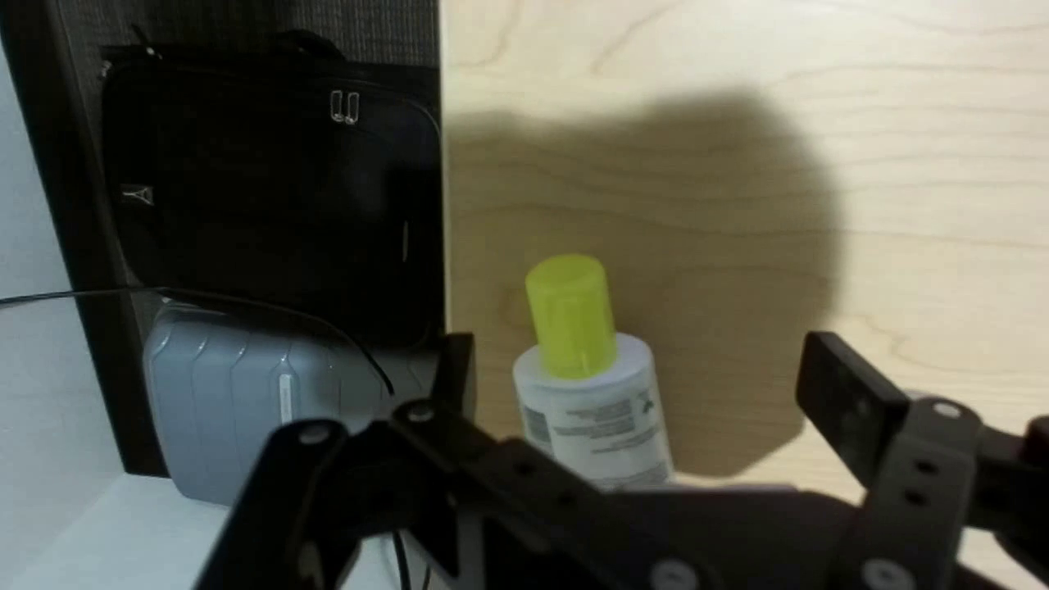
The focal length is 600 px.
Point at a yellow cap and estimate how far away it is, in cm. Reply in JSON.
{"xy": [566, 283], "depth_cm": 15.6}
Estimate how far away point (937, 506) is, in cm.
8.4
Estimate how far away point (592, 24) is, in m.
0.153
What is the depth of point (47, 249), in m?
0.918
